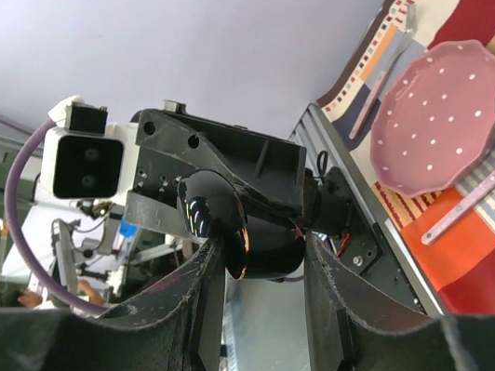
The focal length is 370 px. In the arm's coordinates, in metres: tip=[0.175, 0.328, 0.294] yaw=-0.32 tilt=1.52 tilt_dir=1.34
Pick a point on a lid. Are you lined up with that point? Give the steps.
Lid: at (206, 217)
Going straight down, the gripper lands at: (268, 240)
Offset right in the picture ≈ 0.002 m
Offset up in the picture ≈ 0.001 m
Picture right, in the arm's axes = (cos(yaw), sin(yaw)) = (cos(-0.32), sin(-0.32)) = (0.949, -0.315)
Picture up, in the arm's axes = (-sin(yaw), cos(yaw)) = (0.315, 0.949)
Move = offset right × picture right + offset up × picture up = 0.002 × (0.949, -0.315) + 0.001 × (0.315, 0.949) = (0.002, 0.000) m
Target = tip + move = (0.175, 0.328) + (0.002, 0.000) = (0.177, 0.328) m
Distance to move = √(0.002² + 0.000²) = 0.002 m
Lined up (within 0.02 m)? 0.002 < 0.02, so yes
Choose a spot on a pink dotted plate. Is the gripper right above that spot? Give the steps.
Pink dotted plate: at (436, 118)
Going straight down, the gripper lands at: (268, 240)
Offset right in the picture ≈ -0.052 m (as if seen from straight overhead; perspective puts the point's pixel right of the landing spot)
Offset up in the picture ≈ 0.257 m
Picture right, in the arm's axes = (cos(yaw), sin(yaw)) = (cos(-0.32), sin(-0.32)) = (0.949, -0.315)
Picture up, in the arm's axes = (-sin(yaw), cos(yaw)) = (0.315, 0.949)
Move = offset right × picture right + offset up × picture up = -0.052 × (0.949, -0.315) + 0.257 × (0.315, 0.949) = (0.032, 0.260) m
Target = tip + move = (0.175, 0.328) + (0.032, 0.260) = (0.207, 0.588) m
Distance to move = √(0.032² + 0.260²) = 0.262 m
Lined up (within 0.02 m)? 0.262 ≥ 0.02, so no
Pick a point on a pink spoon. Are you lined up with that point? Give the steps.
Pink spoon: at (467, 209)
Going straight down, the gripper lands at: (268, 240)
Offset right in the picture ≈ -0.057 m (as if seen from straight overhead; perspective puts the point's pixel right of the landing spot)
Offset up in the picture ≈ 0.130 m
Picture right, in the arm's axes = (cos(yaw), sin(yaw)) = (cos(-0.32), sin(-0.32)) = (0.949, -0.315)
Picture up, in the arm's axes = (-sin(yaw), cos(yaw)) = (0.315, 0.949)
Move = offset right × picture right + offset up × picture up = -0.057 × (0.949, -0.315) + 0.130 × (0.315, 0.949) = (-0.013, 0.141) m
Target = tip + move = (0.175, 0.328) + (-0.013, 0.141) = (0.162, 0.469) m
Distance to move = √((-0.013)² + 0.141²) = 0.142 m
Lined up (within 0.02 m)? 0.142 ≥ 0.02, so no
